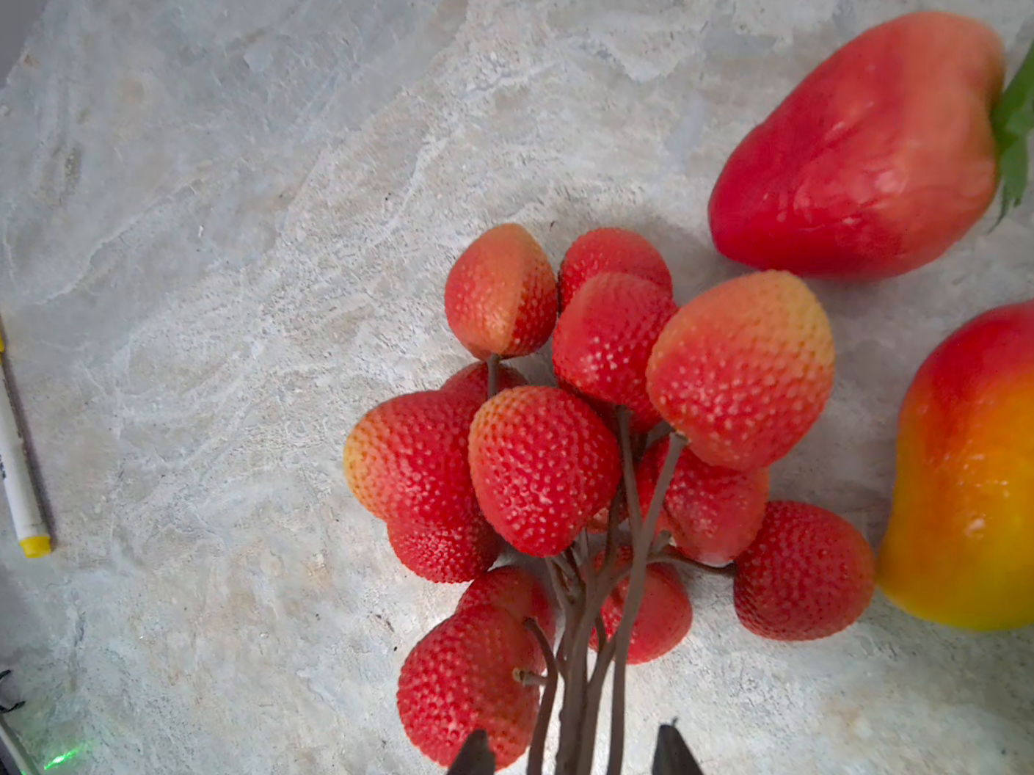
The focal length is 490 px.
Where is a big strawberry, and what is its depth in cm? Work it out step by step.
Pixel: (542, 450)
Edges: (479, 410), (593, 515)
Size in the image = √((593 - 479)² + (515 - 410)²) = 155 px
True size ≈ 3.8 cm
Distance = focal length · true size / size in the image = 490 · 3.8 / 155 = 12.0 cm
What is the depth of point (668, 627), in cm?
15.5
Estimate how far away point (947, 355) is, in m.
0.133
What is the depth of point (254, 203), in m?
0.226
